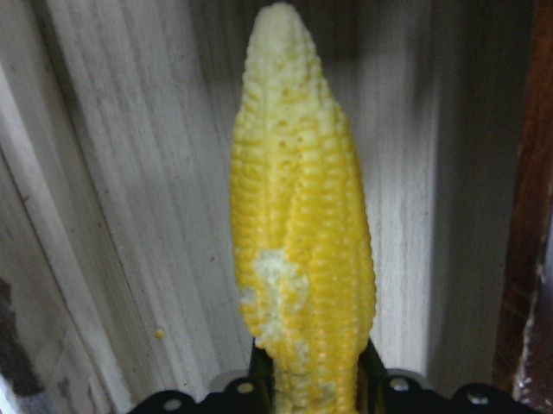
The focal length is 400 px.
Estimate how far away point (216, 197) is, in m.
0.197
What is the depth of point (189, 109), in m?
0.178
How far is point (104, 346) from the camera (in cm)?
17.7
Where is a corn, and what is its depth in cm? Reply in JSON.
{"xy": [299, 232], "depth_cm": 11.6}
